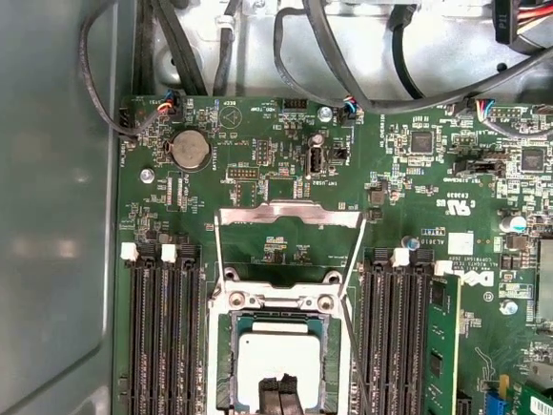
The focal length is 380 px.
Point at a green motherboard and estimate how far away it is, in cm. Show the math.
Position in the image: (447, 197)
Opposite edges: (115, 274), (544, 279)
Size in the image = sqrt((544 - 115)**2 + (279 - 274)**2) = 429 px
Physical size ~ 22.7 cm
Depth = focal length * physical size / size in the image = 380 * 22.7 / 429 = 20.1 cm
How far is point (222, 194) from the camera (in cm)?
20.4
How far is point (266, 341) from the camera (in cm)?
19.5
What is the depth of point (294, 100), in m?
0.197
